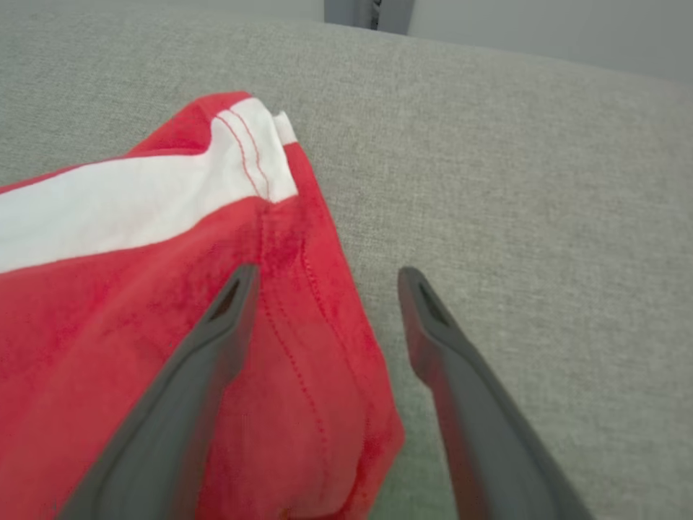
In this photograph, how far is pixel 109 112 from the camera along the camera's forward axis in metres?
0.152

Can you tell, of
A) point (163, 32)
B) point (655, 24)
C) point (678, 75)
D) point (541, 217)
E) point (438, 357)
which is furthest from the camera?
point (678, 75)

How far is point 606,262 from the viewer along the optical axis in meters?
0.135

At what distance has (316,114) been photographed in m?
0.157

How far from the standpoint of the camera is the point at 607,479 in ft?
0.350

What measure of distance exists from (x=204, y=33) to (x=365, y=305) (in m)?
0.172

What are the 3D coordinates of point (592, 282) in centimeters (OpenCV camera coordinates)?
(9.0, 0.8, 13.1)

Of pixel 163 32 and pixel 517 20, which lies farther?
pixel 517 20

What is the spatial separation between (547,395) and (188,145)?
5.91 inches

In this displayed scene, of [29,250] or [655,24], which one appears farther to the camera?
[655,24]

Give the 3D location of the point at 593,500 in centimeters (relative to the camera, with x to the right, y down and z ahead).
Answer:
(7.3, 7.2, 10.4)

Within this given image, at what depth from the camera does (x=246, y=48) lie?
7.00 inches

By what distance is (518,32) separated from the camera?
0.418 metres

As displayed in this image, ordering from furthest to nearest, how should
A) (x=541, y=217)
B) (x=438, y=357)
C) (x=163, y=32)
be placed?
1. (x=163, y=32)
2. (x=541, y=217)
3. (x=438, y=357)

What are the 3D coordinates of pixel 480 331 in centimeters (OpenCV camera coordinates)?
(4.5, 2.4, 12.1)

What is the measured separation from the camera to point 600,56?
420mm

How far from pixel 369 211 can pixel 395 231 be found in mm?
12

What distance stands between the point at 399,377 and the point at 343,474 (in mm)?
33

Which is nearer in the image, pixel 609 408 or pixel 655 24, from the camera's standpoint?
pixel 609 408

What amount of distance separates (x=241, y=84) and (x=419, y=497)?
0.177 m

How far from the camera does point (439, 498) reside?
0.336 feet

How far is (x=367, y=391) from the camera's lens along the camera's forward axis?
0.109 metres
